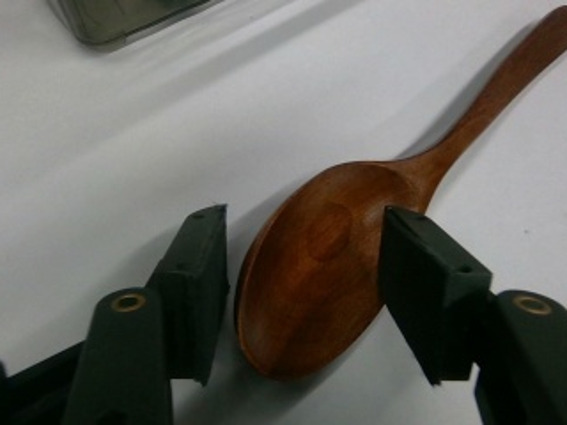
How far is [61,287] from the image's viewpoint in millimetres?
108

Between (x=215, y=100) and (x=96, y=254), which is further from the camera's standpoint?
(x=215, y=100)

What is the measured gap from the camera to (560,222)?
5.28 inches

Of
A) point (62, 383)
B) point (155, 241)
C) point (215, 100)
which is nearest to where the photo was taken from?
point (62, 383)

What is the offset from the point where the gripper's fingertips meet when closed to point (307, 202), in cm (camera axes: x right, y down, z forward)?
(0.0, -1.0, -1.1)

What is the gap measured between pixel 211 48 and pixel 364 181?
0.082 meters

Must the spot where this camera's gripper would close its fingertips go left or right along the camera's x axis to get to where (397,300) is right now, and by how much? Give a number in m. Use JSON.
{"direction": "right", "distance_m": 0.020}

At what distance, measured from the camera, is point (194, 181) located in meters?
0.124

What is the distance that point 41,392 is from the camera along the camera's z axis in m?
0.059

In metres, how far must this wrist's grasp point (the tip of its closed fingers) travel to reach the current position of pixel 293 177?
0.025

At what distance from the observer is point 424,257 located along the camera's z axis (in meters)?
0.077

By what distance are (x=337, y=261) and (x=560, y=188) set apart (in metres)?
0.096

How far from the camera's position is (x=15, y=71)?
13.1 centimetres

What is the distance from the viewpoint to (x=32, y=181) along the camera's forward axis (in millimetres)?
118

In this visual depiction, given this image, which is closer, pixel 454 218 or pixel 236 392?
pixel 236 392

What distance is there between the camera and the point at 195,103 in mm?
135

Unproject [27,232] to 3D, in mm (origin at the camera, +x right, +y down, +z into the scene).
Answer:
(-77, 6, 112)

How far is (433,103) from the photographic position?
14.8 centimetres

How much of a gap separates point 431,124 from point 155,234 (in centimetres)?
10.5

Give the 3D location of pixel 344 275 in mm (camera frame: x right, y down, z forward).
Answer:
(16, 16, 99)

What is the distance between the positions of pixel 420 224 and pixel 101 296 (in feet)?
0.289

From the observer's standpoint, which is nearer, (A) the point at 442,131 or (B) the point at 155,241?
(B) the point at 155,241

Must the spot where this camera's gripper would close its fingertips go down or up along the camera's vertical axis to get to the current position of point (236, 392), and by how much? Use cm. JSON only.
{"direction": "down", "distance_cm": 4.1}

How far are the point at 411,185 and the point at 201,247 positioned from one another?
6.6 centimetres

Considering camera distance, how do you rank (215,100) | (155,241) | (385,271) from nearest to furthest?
(385,271), (155,241), (215,100)

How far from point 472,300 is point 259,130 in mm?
89

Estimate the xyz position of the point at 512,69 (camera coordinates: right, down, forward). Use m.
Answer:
(0.090, -0.056, 0.152)
